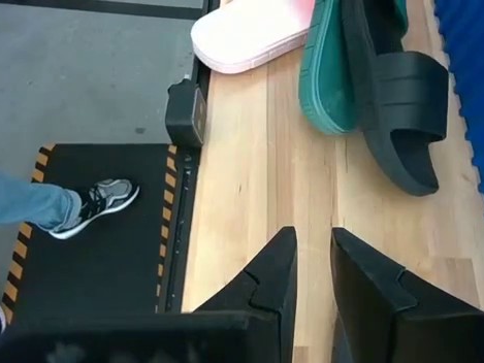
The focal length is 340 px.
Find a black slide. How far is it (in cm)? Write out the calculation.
Location: (399, 77)
Edge pixels: (356, 102), (447, 86)
Apparent size = √((447 - 356)² + (102 - 86)²) = 92 px
Real size ≈ 8.3 cm
Depth = focal length · real size / apparent size = 340 · 8.3 / 92 = 30.7 cm
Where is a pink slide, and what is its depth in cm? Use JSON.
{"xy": [255, 29], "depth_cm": 37.3}
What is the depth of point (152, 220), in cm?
110.7
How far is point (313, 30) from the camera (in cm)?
33.0
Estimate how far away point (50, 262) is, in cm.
102.5
